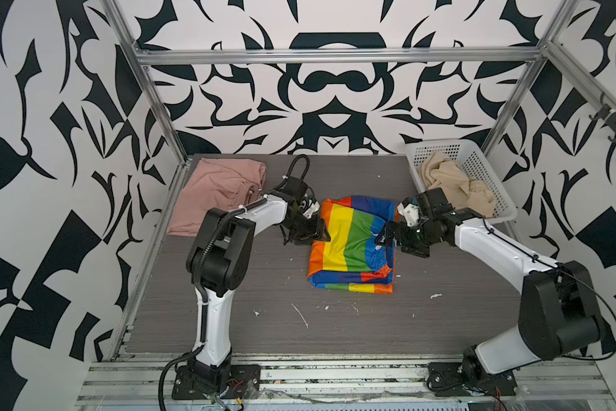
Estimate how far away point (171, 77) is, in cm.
102.7
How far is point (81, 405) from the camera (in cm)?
73.1
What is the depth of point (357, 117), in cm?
116.0
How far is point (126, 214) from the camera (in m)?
0.945
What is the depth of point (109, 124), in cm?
86.6
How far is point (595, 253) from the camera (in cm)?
78.0
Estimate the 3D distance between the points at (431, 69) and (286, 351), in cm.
93.2
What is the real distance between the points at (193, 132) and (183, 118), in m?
0.065
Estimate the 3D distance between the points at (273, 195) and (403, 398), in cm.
55.7
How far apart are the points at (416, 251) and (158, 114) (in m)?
0.958
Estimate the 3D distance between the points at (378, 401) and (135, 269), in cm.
77.1
